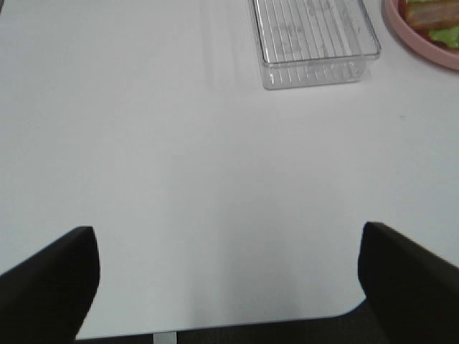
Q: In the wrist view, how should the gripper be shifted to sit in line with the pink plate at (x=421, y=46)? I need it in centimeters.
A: 24.1cm right and 4.3cm up.
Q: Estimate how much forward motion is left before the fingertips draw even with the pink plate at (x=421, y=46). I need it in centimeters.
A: 35.1cm.
